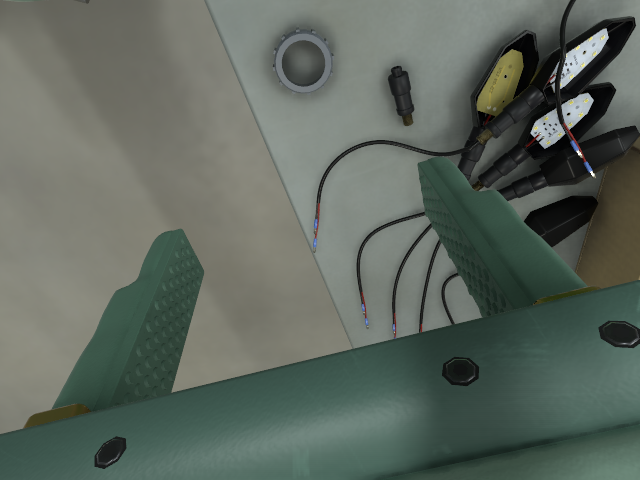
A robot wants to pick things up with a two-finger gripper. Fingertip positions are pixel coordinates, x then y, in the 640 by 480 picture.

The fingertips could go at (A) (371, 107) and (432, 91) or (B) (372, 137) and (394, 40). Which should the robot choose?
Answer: A

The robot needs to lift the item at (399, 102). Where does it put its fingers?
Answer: [[379, 102], [421, 89]]

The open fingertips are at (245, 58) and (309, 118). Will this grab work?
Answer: No

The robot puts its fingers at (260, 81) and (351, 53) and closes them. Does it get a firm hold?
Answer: Yes

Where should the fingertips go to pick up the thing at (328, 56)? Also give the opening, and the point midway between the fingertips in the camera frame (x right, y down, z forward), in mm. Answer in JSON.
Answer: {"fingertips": [[262, 66], [344, 54]], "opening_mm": 74, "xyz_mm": [-15, -160, 390]}

